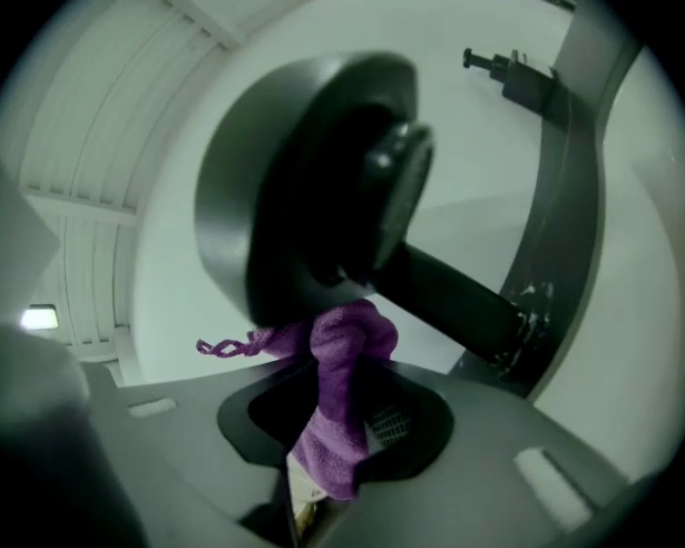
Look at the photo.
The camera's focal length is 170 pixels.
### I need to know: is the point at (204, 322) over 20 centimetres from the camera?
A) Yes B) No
A)

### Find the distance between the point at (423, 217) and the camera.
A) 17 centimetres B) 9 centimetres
A)

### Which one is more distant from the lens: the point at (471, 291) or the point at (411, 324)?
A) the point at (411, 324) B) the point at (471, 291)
A)

